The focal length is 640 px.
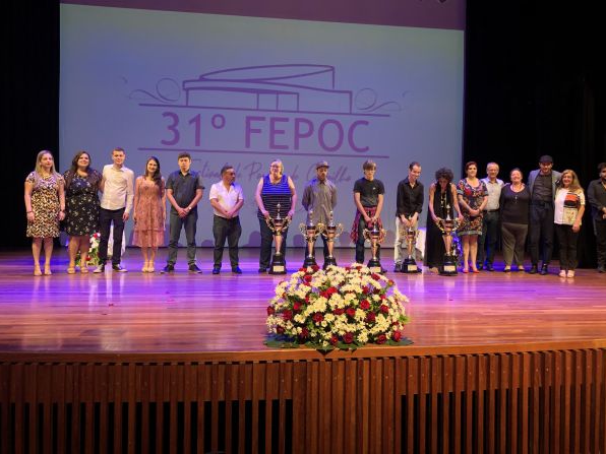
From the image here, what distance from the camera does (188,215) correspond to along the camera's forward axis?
24.3 feet

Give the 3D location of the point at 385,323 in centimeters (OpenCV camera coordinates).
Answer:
(42, 49, 322)

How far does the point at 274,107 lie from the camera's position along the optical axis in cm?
1084

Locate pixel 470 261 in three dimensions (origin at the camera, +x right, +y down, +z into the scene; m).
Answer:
(2.30, 0.48, 8.76)

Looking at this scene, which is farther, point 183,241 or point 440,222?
point 183,241

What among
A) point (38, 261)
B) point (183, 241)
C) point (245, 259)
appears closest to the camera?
point (38, 261)

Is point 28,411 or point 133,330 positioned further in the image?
point 133,330

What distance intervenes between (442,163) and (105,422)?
932 centimetres

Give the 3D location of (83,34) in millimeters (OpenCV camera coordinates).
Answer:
(-3569, -3148, 10468)

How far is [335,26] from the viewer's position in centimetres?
1082

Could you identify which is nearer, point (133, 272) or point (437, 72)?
point (133, 272)

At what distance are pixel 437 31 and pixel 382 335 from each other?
9099 mm

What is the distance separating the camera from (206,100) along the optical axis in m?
10.7

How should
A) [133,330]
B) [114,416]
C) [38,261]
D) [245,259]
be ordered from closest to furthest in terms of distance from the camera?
[114,416] < [133,330] < [38,261] < [245,259]

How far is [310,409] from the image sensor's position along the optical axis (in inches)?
124

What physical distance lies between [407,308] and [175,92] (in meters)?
7.12

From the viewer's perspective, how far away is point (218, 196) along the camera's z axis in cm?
735

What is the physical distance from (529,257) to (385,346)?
28.1 ft

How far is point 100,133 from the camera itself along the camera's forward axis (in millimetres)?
10605

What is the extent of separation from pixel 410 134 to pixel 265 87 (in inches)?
105

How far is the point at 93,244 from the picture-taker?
26.6 ft

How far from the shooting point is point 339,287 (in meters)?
3.34

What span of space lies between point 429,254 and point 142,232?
3.42 m
